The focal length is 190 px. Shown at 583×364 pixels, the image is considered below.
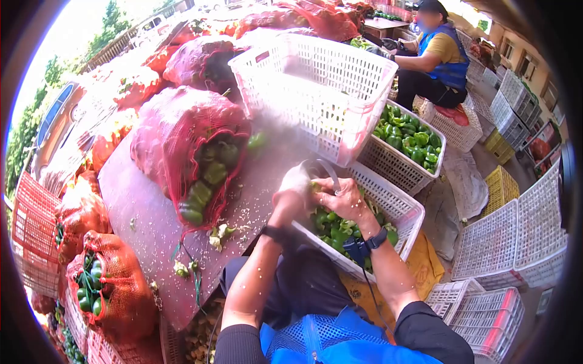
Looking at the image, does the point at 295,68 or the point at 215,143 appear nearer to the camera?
the point at 215,143

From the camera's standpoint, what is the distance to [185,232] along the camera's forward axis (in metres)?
0.496

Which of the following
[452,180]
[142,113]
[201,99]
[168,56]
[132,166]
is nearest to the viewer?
[201,99]

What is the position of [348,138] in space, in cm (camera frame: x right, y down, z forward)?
(17.2, -13.6, 50.7)

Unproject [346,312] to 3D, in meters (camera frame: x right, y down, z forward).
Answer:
(0.133, 0.292, 0.343)

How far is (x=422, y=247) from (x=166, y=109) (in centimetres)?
130.2

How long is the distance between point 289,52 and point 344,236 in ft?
2.735

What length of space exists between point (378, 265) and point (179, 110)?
70.8 centimetres

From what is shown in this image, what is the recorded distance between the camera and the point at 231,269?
0.461 m

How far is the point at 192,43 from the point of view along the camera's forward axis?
2.354ft

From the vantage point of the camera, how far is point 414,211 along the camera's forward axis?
62.8 cm

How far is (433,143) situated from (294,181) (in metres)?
0.833

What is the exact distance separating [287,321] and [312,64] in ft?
3.146

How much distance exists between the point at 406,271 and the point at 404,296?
0.059m

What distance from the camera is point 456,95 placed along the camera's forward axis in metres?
0.740

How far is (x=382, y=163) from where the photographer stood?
84.8cm

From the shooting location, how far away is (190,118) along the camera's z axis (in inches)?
19.02

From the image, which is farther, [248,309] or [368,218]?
[368,218]

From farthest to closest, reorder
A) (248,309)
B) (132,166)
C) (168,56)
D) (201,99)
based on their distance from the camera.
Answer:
1. (168,56)
2. (132,166)
3. (201,99)
4. (248,309)

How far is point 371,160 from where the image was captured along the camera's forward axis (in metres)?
0.899

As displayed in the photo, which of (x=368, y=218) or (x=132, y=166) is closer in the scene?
(x=368, y=218)

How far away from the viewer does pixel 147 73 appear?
968mm

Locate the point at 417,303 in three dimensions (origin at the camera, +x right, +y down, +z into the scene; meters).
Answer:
(0.264, 0.241, 0.255)
